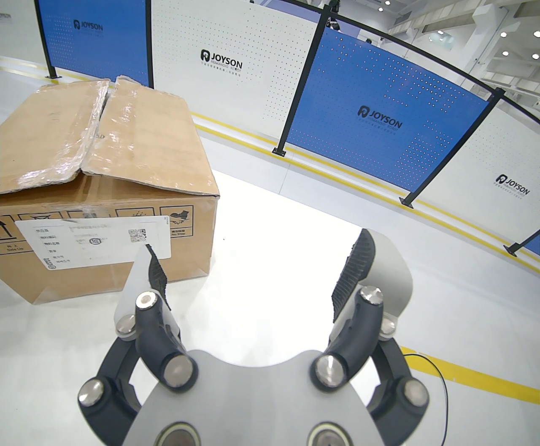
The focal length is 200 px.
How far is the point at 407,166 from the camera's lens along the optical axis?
76.00 inches

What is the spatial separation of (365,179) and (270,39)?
1588 mm

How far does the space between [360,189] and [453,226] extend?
105.0 cm

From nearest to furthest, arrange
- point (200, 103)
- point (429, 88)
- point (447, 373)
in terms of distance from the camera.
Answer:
1. point (447, 373)
2. point (429, 88)
3. point (200, 103)

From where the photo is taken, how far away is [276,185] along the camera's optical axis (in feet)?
5.494

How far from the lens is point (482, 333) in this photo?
123.1 centimetres

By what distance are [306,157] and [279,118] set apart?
49.5 centimetres

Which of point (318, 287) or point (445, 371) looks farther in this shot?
point (445, 371)

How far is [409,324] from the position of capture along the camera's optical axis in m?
1.119

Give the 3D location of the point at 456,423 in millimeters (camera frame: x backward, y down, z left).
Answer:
(-789, 831, -827)

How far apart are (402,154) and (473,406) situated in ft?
6.108

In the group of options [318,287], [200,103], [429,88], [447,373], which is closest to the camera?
[318,287]

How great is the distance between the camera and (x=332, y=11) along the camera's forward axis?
1406mm

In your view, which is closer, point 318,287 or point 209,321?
point 209,321

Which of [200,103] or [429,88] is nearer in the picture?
[429,88]

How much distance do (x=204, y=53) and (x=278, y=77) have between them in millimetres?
713

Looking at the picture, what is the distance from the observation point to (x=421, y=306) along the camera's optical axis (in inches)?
48.62

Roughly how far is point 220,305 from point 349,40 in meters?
2.071

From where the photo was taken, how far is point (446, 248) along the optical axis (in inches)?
69.22

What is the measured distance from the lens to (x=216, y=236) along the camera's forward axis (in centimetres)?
39.6

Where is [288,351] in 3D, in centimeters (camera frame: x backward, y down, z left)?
(-29.7, 17.7, -3.4)

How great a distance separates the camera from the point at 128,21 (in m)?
1.657

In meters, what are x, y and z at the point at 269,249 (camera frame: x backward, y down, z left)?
(-0.410, 0.045, -0.008)
